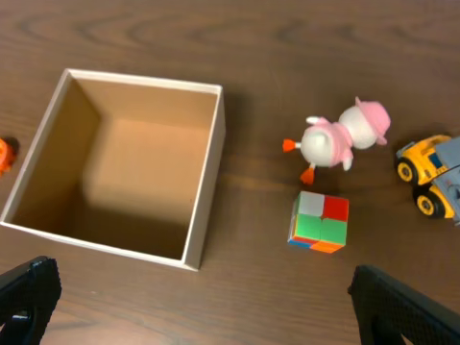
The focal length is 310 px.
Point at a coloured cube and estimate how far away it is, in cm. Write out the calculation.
Position in the image: (320, 221)
Opposite edges: (292, 217), (347, 227)
Size in pixels = √((347 - 292)² + (227 - 217)²) = 56 px
True size ≈ 5.4 cm
Depth = focal length · true size / size in pixels = 310 · 5.4 / 56 = 29.9 cm
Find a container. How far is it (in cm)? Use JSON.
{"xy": [144, 170], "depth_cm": 41.4}
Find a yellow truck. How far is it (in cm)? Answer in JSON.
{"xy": [450, 176], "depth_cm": 31.1}
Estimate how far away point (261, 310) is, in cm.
33.8
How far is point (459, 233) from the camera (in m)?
0.35
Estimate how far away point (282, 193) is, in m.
0.38
